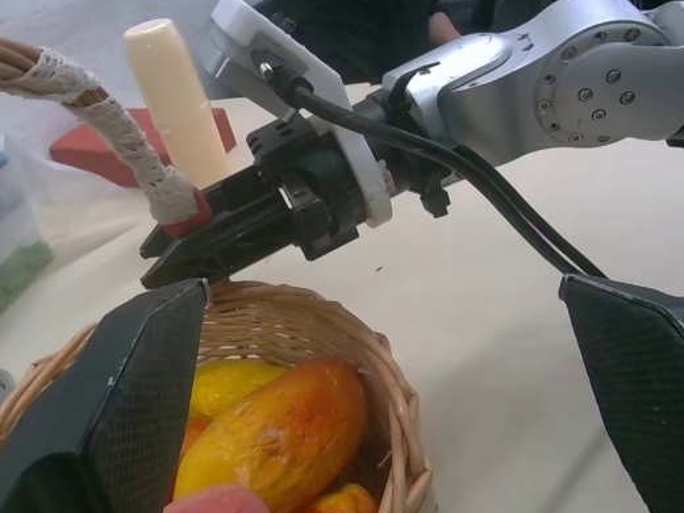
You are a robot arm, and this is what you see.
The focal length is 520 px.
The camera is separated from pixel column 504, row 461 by twenty-eight centimetres.
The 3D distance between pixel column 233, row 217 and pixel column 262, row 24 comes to eight centimetres.
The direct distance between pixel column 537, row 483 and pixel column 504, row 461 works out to two centimetres.
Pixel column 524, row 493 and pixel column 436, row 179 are seventeen centimetres apart.
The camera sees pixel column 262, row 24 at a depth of nineteen centimetres.
